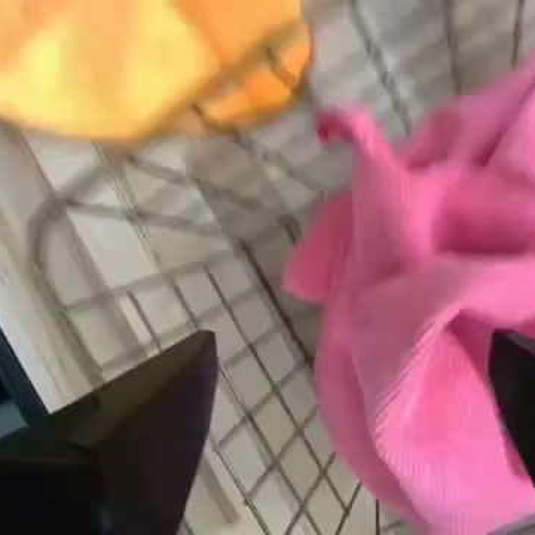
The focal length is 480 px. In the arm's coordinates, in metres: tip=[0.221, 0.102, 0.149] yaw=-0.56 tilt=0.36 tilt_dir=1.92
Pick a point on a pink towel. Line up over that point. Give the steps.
Pink towel: pixel (485, 229)
Spot straight below the gripper: (399, 292)
Offset right in the picture ≈ 0.030 m
Offset up in the picture ≈ 0.022 m
Picture right, in the arm's axes = (cos(yaw), sin(yaw)) = (cos(-0.56), sin(-0.56)) = (0.847, -0.531)
Picture up, in the arm's axes = (-sin(yaw), cos(yaw)) = (0.531, 0.847)
Move = offset right × picture right + offset up × picture up = 0.030 × (0.847, -0.531) + 0.022 × (0.531, 0.847) = (0.037, 0.003) m
Target = tip + move = (0.221, 0.102) + (0.037, 0.003) = (0.258, 0.105) m
Distance to move = √(0.037² + 0.003²) = 0.037 m
Lined up to begin with (within 0.02 m)? 0.037 ≥ 0.02, so no
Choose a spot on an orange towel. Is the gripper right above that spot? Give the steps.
Orange towel: pixel (82, 67)
Spot straight below the gripper: (399, 292)
Offset right in the picture ≈ -0.191 m
Offset up in the picture ≈ 0.108 m
Picture right, in the arm's axes = (cos(yaw), sin(yaw)) = (cos(-0.56), sin(-0.56)) = (0.847, -0.531)
Picture up, in the arm's axes = (-sin(yaw), cos(yaw)) = (0.531, 0.847)
Move = offset right × picture right + offset up × picture up = -0.191 × (0.847, -0.531) + 0.108 × (0.531, 0.847) = (-0.104, 0.193) m
Target = tip + move = (0.221, 0.102) + (-0.104, 0.193) = (0.117, 0.295) m
Distance to move = √((-0.104)² + 0.193²) = 0.219 m
Lined up (within 0.02 m)? 0.219 ≥ 0.02, so no
